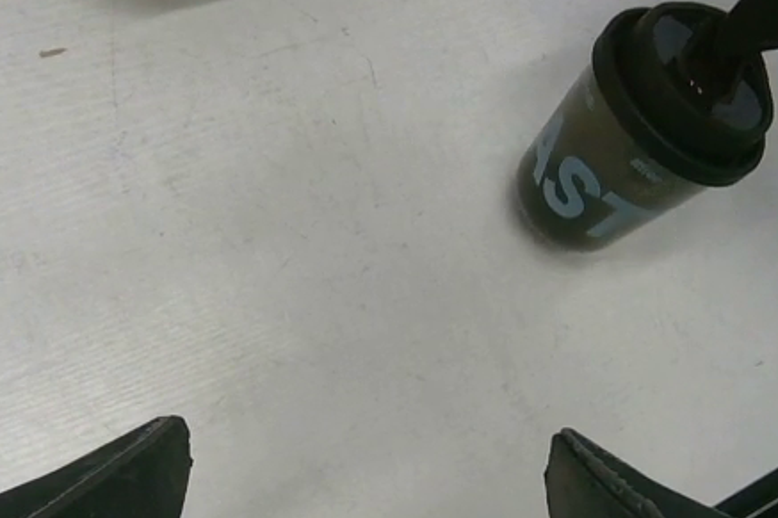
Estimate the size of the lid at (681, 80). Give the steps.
Real size ≈ 8.4 cm
Opposite edges: (624, 12), (754, 166)
Size in the image = √((754 − 624)² + (166 − 12)²) = 202 px
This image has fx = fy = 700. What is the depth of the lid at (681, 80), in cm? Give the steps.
Depth = focal length × real size / size in the image = 700 × 8.4 / 202 = 29.1 cm
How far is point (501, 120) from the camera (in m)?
0.389
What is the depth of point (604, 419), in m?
0.374
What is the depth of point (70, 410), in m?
0.312
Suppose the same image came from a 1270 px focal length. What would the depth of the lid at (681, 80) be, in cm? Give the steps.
Depth = focal length × real size / size in the image = 1270 × 8.4 / 202 = 52.8 cm
